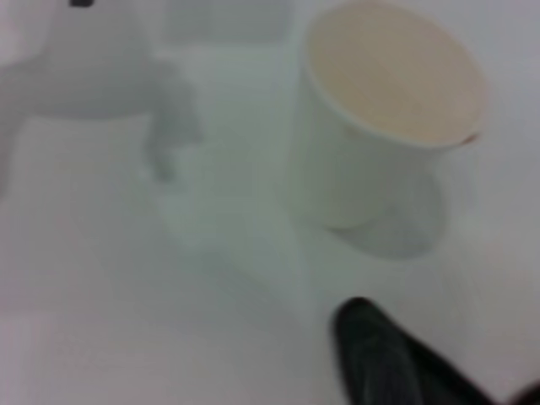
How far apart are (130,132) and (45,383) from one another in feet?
0.410

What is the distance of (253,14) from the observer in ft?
1.080

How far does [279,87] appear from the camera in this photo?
0.303 m

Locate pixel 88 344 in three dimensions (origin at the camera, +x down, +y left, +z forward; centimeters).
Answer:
(5.7, 7.6, 20.9)

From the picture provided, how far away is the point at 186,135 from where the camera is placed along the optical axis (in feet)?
0.889

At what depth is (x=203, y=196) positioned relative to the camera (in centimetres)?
25.5

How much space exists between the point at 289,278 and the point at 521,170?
17.0 centimetres

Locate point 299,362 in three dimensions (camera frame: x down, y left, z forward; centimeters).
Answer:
(7.0, -1.0, 22.5)

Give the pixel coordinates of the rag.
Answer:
[380, 355]

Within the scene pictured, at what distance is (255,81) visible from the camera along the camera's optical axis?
30.1cm

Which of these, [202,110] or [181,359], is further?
[202,110]

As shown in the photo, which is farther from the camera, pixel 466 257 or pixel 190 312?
pixel 466 257

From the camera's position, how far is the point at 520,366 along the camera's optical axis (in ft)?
0.816

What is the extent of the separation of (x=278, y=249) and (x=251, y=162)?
0.051 metres

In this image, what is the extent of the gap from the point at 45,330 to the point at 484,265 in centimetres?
21.5

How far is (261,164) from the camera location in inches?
10.73

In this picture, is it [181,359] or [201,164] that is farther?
[201,164]

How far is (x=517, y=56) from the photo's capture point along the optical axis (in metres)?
0.372
